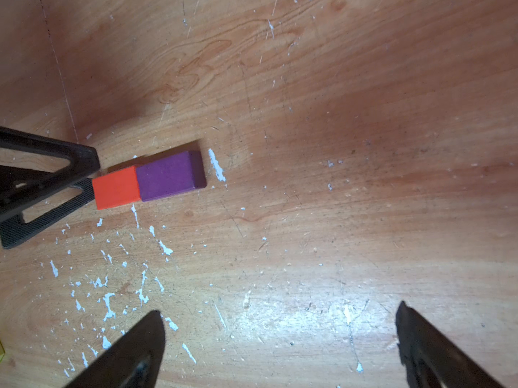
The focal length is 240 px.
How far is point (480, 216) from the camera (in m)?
0.135
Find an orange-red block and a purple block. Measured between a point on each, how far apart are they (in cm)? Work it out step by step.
Orange-red block: pixel (115, 187), depth ≈ 22.2 cm
Purple block: pixel (173, 175), depth ≈ 19.6 cm
Offset in the image plane ≈ 6.5 cm
Depth offset = 22.2 - 19.6 = 2.6 cm
Total distance = √(offset in the image plane² + depth offset²) = √(6.5² + 2.6²) = 7.0 cm
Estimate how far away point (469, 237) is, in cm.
13.7
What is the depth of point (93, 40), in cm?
24.4
